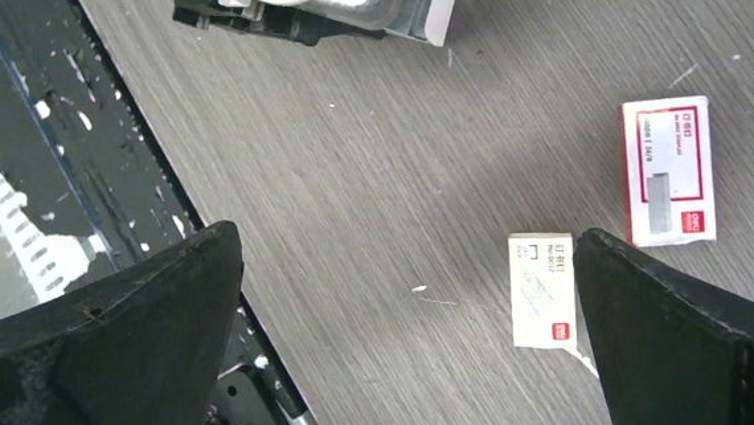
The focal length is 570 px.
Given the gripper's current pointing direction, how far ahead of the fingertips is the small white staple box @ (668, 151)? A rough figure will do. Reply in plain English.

Close to 0.09 metres.

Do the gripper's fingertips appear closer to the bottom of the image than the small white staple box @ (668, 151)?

Yes.

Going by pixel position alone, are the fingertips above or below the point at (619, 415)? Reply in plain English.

In the camera image, the fingertips are above the point at (619, 415).

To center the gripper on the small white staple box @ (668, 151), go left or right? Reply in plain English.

I'd say right.

